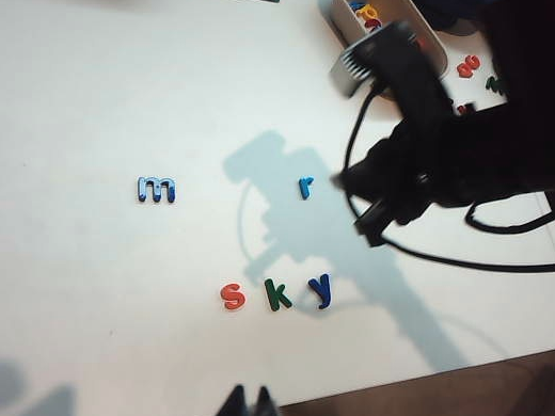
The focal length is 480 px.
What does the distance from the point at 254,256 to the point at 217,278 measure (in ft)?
0.15

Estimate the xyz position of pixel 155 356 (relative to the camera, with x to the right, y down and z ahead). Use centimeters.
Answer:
(-10.4, 12.7, 41.9)

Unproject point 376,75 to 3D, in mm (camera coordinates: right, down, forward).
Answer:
(64, -86, 313)

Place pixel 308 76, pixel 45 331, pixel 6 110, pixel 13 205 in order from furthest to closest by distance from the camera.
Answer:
pixel 308 76 > pixel 6 110 > pixel 13 205 > pixel 45 331

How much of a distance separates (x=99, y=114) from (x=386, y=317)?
360 millimetres

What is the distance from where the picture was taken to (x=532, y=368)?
1.49 meters

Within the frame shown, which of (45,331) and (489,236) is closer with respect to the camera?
(45,331)

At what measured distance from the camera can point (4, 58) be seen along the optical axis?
474 mm

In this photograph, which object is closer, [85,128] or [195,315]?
[195,315]

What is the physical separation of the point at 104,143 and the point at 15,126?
0.247ft

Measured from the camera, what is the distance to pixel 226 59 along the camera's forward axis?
22.48 inches

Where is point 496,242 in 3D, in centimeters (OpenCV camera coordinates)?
(28.4, 4.5, 61.8)

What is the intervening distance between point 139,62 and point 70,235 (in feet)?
0.67

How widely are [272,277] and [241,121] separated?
18.1 cm

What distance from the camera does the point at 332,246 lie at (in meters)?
0.53

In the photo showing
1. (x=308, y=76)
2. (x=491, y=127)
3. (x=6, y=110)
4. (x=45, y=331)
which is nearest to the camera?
(x=491, y=127)

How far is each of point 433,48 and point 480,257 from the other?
0.29 metres

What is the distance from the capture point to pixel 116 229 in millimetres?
449

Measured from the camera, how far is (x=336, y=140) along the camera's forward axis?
585 mm

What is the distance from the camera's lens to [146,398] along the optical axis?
0.40 m

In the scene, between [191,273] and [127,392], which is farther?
[191,273]

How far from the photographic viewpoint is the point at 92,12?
529 millimetres

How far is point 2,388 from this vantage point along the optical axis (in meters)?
0.37
